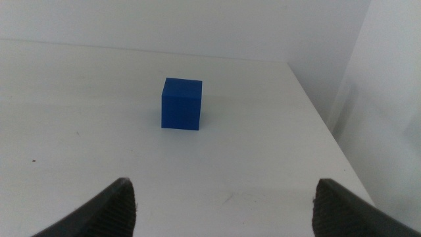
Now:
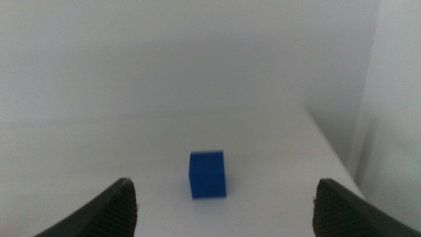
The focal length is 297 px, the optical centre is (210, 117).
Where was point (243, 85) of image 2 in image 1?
[228, 35]
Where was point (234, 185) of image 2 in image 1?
[209, 120]
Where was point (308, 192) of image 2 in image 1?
[285, 133]
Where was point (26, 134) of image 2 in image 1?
out of view
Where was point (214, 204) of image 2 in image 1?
[185, 133]
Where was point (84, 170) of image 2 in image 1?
[43, 89]
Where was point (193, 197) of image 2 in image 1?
[162, 126]
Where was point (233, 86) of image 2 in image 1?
[218, 35]
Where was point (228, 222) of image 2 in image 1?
[199, 150]
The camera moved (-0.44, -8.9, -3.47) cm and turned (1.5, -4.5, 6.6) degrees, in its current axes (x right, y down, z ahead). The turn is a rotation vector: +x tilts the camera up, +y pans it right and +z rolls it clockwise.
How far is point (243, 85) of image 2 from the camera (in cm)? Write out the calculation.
In image 1: (228, 35)
Lens distortion: small
Corrected for the turn = (228, 35) rotated by (-1.5, 4.5, -6.6) degrees = (242, 40)
Parallax in y = 40 - 85 = -45 px
Pixels from centre = 40 - 117 = -77 px
Depth = (focal length * move down - pixels from centre * move ahead) / parallax = (297 * (-8.9) - (-77) * (-3.47)) / (-45) = (-2643.3 - 267.19) / (-45) = -2910.49 / (-45) = 64.7 cm
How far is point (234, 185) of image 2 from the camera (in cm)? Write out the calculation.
In image 1: (209, 120)
Lens distortion: small
Corrected for the turn = (209, 120) rotated by (-1.5, 4.5, -6.6) degrees = (233, 127)
Parallax in y = 127 - 185 = -58 px
Pixels from centre = 127 - 117 = 10 px
Depth = (focal length * move down - pixels from centre * move ahead) / parallax = (297 * (-8.9) - 10 * (-3.47)) / (-58) = (-2643.3 - (-34.7)) / (-58) = -2608.6 / (-58) = 45.0 cm
